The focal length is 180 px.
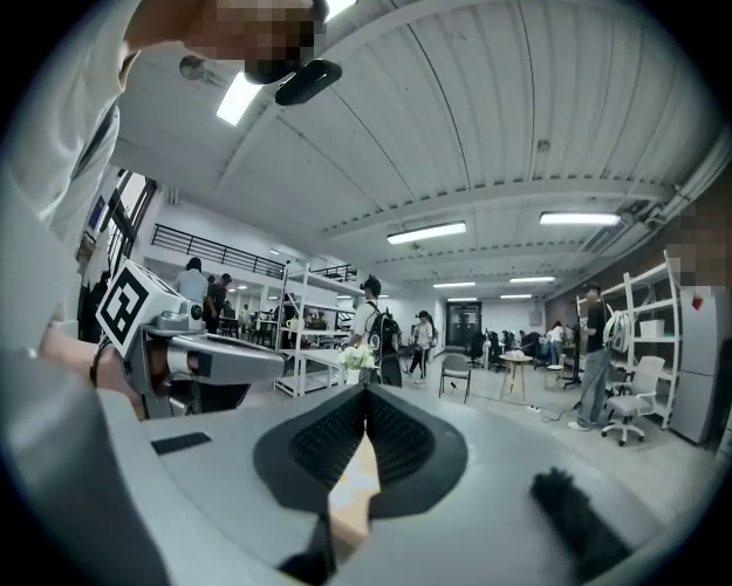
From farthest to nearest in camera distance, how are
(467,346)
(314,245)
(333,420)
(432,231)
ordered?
(467,346) → (314,245) → (432,231) → (333,420)

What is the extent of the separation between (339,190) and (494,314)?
5.647 metres

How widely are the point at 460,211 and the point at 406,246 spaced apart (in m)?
1.464

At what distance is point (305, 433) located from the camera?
0.054 meters

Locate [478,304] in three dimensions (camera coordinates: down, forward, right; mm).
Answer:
(352, 5071, 3628)

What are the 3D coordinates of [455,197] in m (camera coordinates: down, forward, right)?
(-1.241, 1.962, 1.142)

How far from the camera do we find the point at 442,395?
2.724 m

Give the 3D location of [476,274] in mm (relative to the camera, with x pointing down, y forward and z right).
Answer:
(-549, 4666, 3255)

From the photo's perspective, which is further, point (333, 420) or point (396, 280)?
point (396, 280)

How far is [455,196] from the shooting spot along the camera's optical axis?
6.427 feet

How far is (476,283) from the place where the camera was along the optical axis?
183.43 inches

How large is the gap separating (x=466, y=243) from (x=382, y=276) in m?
2.646

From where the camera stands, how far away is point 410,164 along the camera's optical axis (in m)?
1.674

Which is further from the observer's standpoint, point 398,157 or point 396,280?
point 396,280

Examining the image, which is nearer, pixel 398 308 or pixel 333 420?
pixel 333 420

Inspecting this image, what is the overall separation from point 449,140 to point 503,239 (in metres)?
2.433

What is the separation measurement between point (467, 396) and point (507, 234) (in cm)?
302.0

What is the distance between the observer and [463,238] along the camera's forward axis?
304.3 centimetres

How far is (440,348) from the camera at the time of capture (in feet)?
17.429

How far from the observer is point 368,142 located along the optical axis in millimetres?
1440

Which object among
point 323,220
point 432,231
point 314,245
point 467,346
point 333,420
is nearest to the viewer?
point 333,420

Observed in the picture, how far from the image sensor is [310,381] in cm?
277.4

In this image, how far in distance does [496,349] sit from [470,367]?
2.770m
